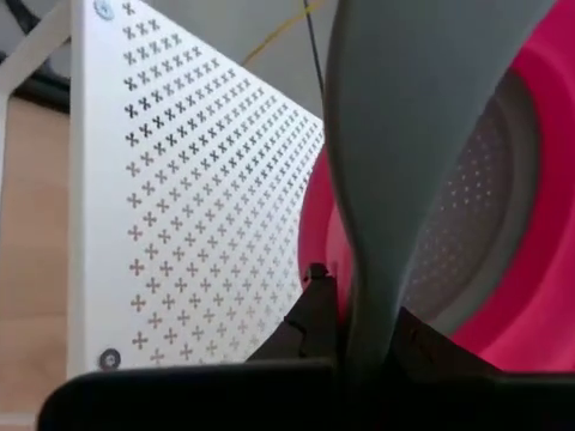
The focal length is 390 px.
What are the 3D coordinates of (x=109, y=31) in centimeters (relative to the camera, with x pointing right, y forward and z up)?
(-9.1, 20.2, 9.4)

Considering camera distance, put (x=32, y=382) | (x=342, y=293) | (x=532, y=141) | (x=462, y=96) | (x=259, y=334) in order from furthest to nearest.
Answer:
(x=32, y=382), (x=259, y=334), (x=532, y=141), (x=342, y=293), (x=462, y=96)

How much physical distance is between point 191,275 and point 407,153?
6.26 inches

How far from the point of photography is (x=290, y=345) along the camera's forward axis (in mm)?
66

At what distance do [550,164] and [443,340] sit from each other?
147 mm

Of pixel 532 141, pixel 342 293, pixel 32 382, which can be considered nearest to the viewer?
pixel 342 293

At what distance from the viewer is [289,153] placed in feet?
1.031

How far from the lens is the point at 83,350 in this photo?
15.0 cm

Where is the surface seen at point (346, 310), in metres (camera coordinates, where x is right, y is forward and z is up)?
(0.012, 0.080, -0.020)

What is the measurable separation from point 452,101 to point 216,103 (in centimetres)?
21.4

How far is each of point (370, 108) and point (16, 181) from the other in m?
0.291

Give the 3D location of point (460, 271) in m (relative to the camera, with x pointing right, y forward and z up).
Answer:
(0.080, 0.175, -0.026)

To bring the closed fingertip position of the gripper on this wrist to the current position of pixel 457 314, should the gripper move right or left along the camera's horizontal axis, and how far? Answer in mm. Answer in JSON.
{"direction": "right", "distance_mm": 64}

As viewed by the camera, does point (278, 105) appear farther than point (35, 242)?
Yes

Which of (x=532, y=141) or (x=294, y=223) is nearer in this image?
(x=532, y=141)

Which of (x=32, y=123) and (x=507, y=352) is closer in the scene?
(x=507, y=352)

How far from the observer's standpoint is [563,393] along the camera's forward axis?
0.111ft

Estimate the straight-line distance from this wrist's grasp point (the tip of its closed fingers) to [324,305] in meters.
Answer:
0.028

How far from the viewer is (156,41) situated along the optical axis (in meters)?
0.227

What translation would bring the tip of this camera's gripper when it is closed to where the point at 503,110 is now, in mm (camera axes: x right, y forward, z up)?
(73, 46, 63)

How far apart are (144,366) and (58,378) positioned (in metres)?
0.133

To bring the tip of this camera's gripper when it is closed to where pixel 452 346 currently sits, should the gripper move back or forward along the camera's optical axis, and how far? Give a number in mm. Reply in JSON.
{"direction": "back", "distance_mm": 45}

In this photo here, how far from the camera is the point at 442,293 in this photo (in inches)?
6.76

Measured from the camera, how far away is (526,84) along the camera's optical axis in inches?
5.94

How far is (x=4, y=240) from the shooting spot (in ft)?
0.850

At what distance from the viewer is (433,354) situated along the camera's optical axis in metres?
0.061

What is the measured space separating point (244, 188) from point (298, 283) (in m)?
0.077
